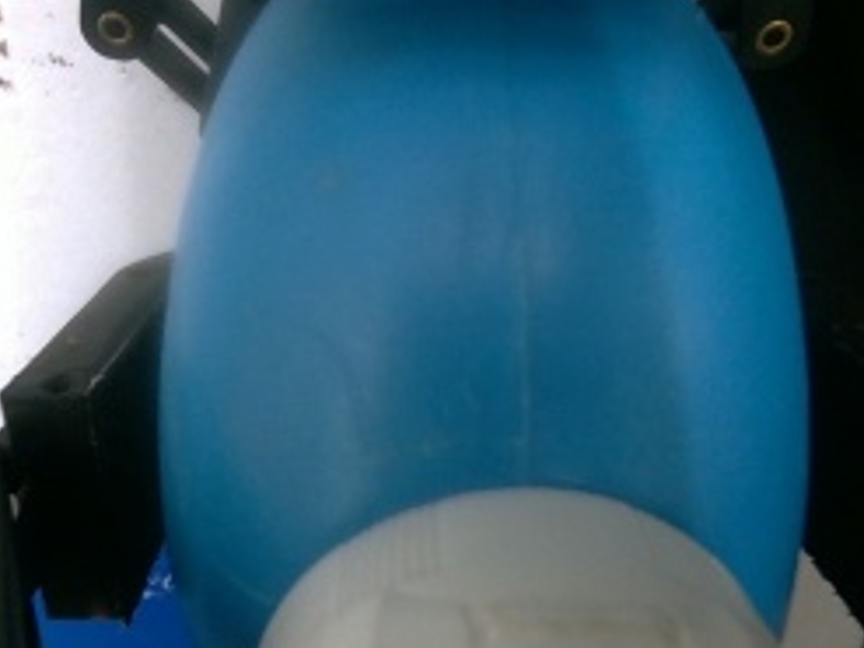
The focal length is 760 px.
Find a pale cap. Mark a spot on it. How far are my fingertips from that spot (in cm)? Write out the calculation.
Where the fingertips would meet: at (450, 324), depth ~ 11.4 cm
Pale cap: at (519, 597), depth ~ 5.2 cm
Forward = object depth - fingertip depth = 5.2 - 11.4 = -6.2 cm
Right of the fingertips ~ 0.0 cm
Down from the fingertips ~ 1.5 cm
Distance = sqrt(forward**2 + right**2 + down**2) = sqrt((-6.2)**2 + 0.0**2 + 1.5**2) = 6.4 cm
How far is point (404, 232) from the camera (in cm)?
6.4
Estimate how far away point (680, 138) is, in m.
0.067
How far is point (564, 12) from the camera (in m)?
0.068
